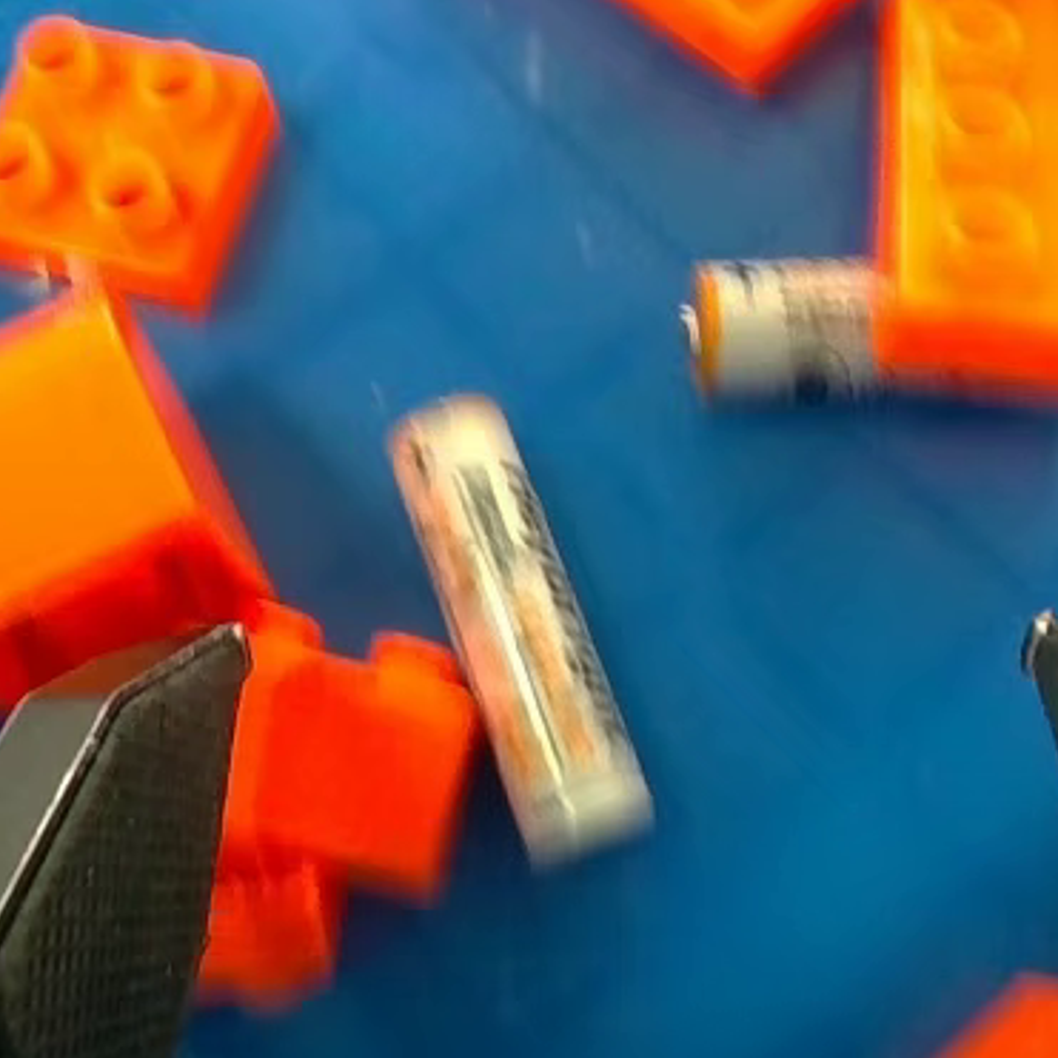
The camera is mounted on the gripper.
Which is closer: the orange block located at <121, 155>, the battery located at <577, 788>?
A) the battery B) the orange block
A

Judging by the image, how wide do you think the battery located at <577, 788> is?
1.3 cm

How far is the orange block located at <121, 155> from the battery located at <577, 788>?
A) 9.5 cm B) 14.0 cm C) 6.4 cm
A

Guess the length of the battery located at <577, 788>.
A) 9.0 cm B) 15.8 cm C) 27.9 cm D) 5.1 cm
D

